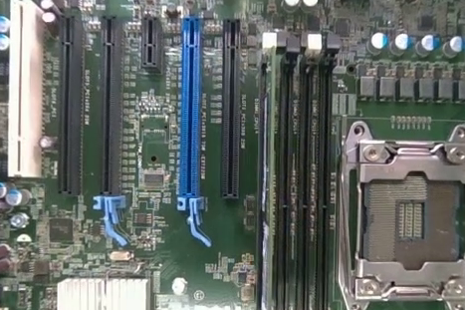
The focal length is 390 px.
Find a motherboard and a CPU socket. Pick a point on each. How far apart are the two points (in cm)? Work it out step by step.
Motherboard: at (312, 142), depth ≈ 20.7 cm
CPU socket: at (411, 232), depth ≈ 20.7 cm
Offset in the image plane ≈ 7.2 cm
Depth offset = 20.7 − 20.7 = 0.0 cm
Straight-line distance = √(offset in the image plane² + depth offset²) = √(7.2² + 0.0²) = 7.2 cm
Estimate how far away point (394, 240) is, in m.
0.207
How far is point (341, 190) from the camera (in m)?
0.207
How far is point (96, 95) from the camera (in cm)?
20.4
